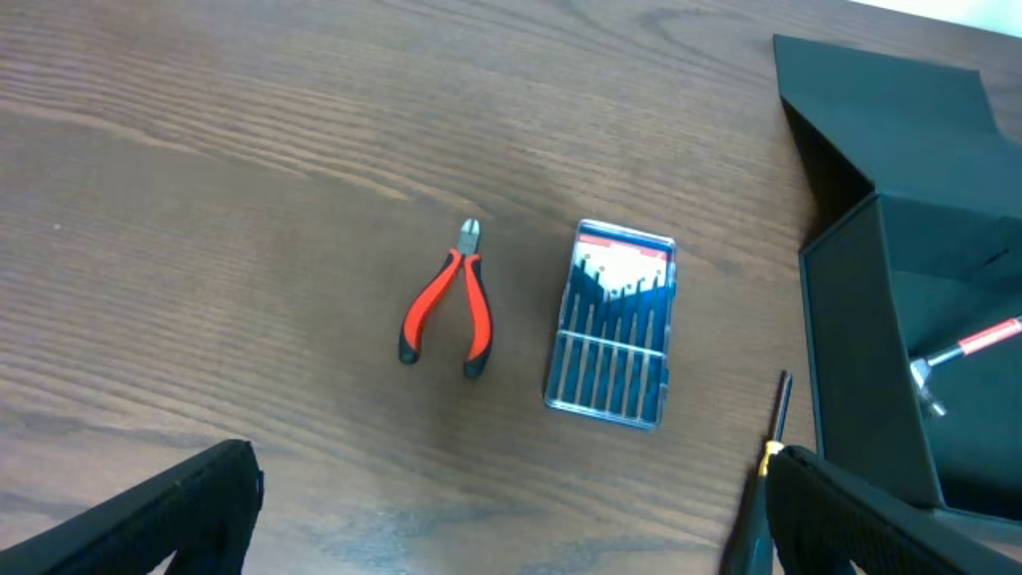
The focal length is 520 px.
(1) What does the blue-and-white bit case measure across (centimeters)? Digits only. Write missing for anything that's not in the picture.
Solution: 7.3
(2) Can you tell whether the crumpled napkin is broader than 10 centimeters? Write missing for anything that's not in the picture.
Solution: missing
